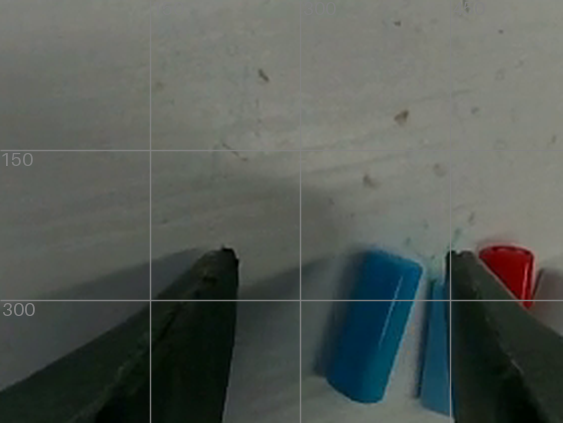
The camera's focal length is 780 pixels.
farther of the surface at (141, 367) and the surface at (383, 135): The surface at (383, 135)
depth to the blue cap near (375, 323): 16.8 cm
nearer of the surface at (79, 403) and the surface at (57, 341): The surface at (79, 403)
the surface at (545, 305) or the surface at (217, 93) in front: The surface at (217, 93)
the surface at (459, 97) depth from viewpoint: 17.2 cm
